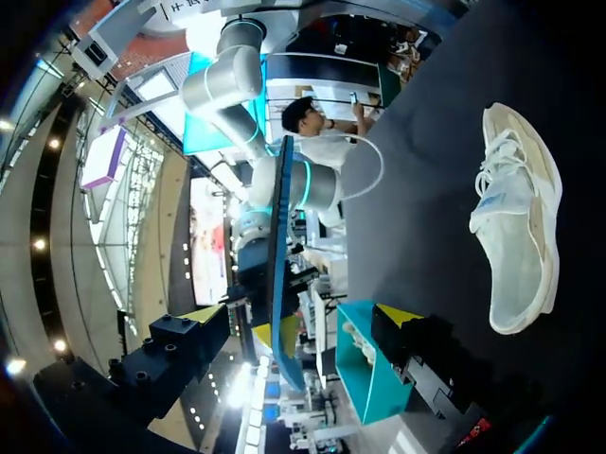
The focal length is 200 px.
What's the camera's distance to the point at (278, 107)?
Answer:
3.14m
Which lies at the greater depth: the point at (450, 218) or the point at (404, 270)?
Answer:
the point at (404, 270)
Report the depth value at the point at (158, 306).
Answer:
4.34m
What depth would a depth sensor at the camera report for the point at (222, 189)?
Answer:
6.06m
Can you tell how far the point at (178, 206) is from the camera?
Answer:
5.29m
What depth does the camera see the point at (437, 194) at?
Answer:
0.35m
